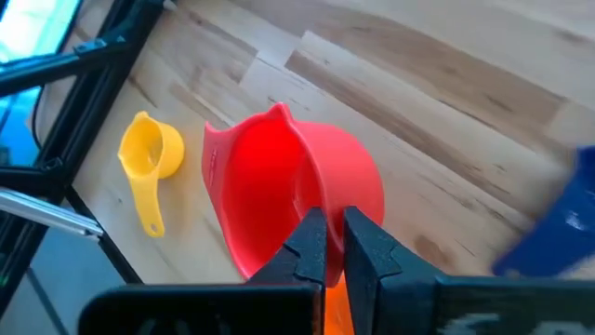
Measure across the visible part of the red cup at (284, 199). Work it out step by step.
Actual size: about 8.3 cm
Edge pixels: (218, 218), (378, 174)
Apparent size = sqrt((378 - 218)^2 + (218 - 174)^2) = 166 px
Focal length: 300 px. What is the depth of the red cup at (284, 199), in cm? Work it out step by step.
Depth = focal length * actual size / apparent size = 300 * 8.3 / 166 = 15.0 cm
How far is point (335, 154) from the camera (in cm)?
12.3
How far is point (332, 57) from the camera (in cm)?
30.2
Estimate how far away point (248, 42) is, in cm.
34.6
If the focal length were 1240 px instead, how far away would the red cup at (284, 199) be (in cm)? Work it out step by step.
Depth = focal length * actual size / apparent size = 1240 * 8.3 / 166 = 62.0 cm
